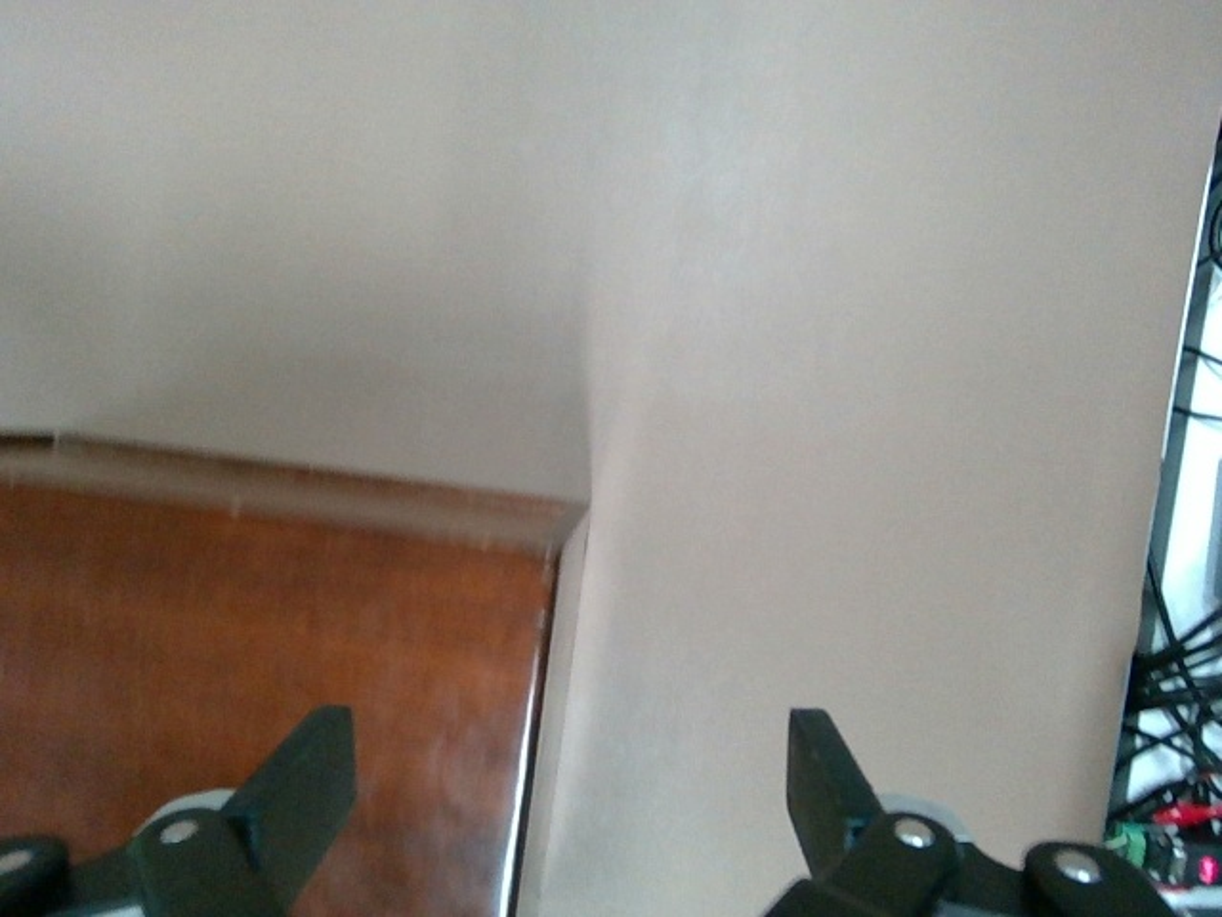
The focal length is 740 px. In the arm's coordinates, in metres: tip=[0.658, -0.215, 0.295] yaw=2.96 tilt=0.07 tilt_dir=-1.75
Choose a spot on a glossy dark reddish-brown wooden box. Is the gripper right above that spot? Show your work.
Glossy dark reddish-brown wooden box: pixel (193, 600)
Spot straight below the gripper: (602, 559)
Offset right in the image ≈ -0.137 m
Offset up in the image ≈ 0.017 m, ignoring height (the point only appears below the landing spot because of the viewpoint)
Image right, in the arm's axes = (cos(yaw), sin(yaw)) = (cos(2.96), sin(2.96)) = (-0.984, 0.181)
Image up, in the arm's axes = (-sin(yaw), cos(yaw)) = (-0.181, -0.984)
Move = offset right × image right + offset up × image up = -0.137 × (-0.984, 0.181) + 0.017 × (-0.181, -0.984) = (0.132, -0.042) m
New position = tip + move = (0.658, -0.215) + (0.132, -0.042) = (0.790, -0.257) m
Length of the move = √(0.132² + (-0.042)²) = 0.139 m
Lined up (within 0.02 m)? 0.139 ≥ 0.02, so no
